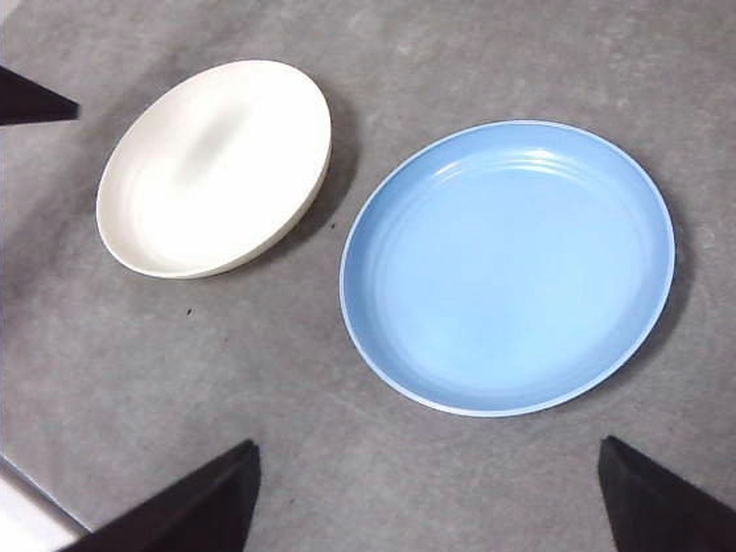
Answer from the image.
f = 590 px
<question>The blue plate @ (x=508, y=267): still ahead of the fingertips after they advance 20cm in the direction they face?</question>
<answer>Yes.</answer>
<question>The white plate @ (x=221, y=165): still ahead of the fingertips after they advance 54cm in the direction they face?</question>
<answer>No.</answer>
<question>Camera view: the white plate @ (x=221, y=165) left or right of the gripper?</question>
<answer>Left.</answer>
<question>How big is the sideways gap from the hand to the blue plate @ (x=508, y=267), and which way? In centimetres, please.</question>
<answer>Right 4.9cm.</answer>
